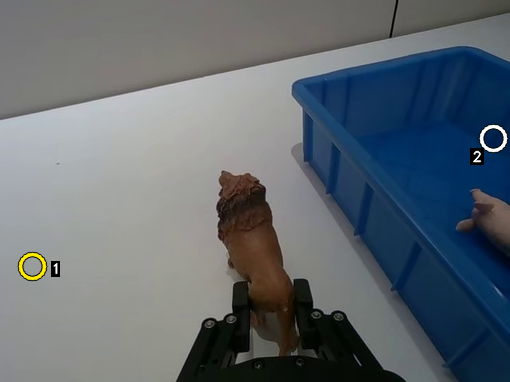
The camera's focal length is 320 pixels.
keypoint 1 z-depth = 21cm
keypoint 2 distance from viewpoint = 27cm
